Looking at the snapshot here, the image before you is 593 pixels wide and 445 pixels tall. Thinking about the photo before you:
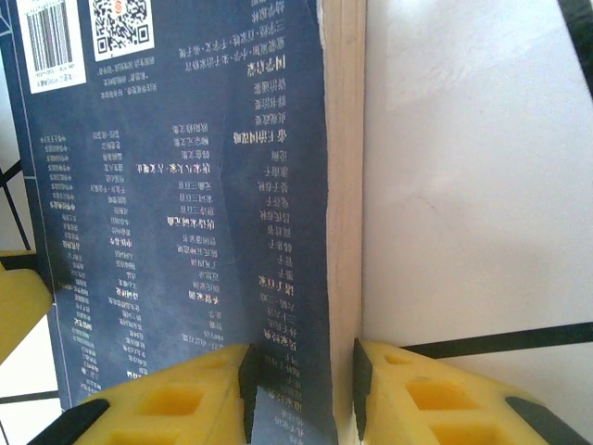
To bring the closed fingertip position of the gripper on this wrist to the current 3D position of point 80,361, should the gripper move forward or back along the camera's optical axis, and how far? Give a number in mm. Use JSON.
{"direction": "forward", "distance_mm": 44}

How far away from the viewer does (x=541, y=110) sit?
6.7 cm

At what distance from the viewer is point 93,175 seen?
114mm

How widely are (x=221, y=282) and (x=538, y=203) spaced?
0.237ft

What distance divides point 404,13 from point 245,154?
0.145 ft

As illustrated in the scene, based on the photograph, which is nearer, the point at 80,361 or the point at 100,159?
the point at 100,159

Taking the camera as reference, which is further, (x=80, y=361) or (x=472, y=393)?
(x=80, y=361)

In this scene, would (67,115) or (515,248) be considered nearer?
(515,248)

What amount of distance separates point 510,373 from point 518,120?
52mm

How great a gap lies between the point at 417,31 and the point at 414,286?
54 mm

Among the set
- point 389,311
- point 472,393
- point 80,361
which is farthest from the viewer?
point 80,361

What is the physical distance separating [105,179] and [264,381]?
0.076 meters

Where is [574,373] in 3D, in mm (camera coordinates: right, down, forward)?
(55, 29, 72)

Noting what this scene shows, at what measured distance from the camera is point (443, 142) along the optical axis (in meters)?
0.075

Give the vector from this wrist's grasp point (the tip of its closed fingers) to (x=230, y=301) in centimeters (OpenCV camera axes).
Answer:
(-1.9, -1.5, 0.0)

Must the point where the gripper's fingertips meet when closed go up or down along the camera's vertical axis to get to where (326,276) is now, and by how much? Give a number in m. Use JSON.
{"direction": "up", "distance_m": 0.024}

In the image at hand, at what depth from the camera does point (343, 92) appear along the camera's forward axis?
0.240 ft

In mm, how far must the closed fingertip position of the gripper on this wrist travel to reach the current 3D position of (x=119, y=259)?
67

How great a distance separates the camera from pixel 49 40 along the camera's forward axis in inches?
4.42

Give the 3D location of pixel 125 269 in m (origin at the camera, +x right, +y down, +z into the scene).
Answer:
(-0.054, 0.013, 0.114)

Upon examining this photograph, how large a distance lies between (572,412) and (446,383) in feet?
0.095

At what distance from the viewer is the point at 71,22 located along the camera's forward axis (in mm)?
105

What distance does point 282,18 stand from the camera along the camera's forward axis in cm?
7.1

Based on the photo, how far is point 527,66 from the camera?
0.066 m

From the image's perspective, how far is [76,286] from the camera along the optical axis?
12.9 cm

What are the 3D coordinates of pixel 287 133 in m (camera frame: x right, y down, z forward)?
(-0.002, -0.019, 0.075)

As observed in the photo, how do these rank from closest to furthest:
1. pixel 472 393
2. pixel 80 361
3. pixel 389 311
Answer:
pixel 472 393, pixel 389 311, pixel 80 361
